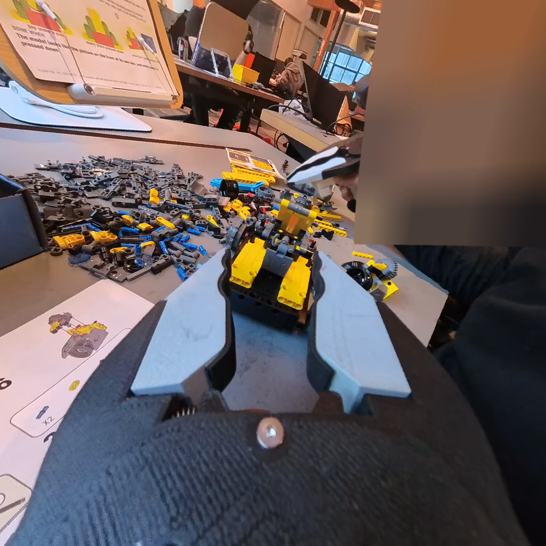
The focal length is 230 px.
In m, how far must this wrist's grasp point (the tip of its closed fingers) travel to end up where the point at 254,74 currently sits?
2.562

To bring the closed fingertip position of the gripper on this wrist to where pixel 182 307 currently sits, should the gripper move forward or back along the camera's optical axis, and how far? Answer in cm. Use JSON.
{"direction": "back", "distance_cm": 6.4}

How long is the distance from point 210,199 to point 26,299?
0.745ft

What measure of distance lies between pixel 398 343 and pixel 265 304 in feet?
0.424

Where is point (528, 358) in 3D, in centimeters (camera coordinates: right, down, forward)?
(20.7, 6.9, 18.6)

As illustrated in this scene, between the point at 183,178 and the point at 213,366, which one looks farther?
the point at 183,178

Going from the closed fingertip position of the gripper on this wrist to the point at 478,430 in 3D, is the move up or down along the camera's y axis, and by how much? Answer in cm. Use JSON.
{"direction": "down", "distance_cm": 5.2}

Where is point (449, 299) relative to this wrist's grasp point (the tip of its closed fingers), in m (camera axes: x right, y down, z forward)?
(0.327, 0.064, 0.271)

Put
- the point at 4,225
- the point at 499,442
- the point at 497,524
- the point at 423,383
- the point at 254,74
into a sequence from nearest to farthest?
1. the point at 497,524
2. the point at 423,383
3. the point at 4,225
4. the point at 499,442
5. the point at 254,74

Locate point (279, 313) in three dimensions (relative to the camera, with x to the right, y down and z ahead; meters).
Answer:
(0.005, 0.035, 0.198)

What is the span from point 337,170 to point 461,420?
37.2 cm

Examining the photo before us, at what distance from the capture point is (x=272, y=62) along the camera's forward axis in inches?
140.07

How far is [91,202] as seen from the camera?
26.3 centimetres

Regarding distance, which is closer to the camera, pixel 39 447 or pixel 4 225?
pixel 39 447

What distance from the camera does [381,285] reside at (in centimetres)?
27.8

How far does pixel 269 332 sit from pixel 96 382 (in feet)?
0.521

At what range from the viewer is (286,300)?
0.198m

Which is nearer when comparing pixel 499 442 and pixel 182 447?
pixel 182 447

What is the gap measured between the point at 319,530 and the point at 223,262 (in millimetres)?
98

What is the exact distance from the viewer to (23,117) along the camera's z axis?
355 millimetres

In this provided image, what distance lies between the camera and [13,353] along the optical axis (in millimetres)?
137

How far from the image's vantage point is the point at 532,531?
165 millimetres

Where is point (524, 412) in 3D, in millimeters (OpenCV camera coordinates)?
(188, 105, 171)

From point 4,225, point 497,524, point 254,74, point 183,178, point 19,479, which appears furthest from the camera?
point 254,74

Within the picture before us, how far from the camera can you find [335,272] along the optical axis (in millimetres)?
109

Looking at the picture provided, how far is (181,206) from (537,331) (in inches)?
14.95

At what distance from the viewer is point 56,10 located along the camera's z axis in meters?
0.300
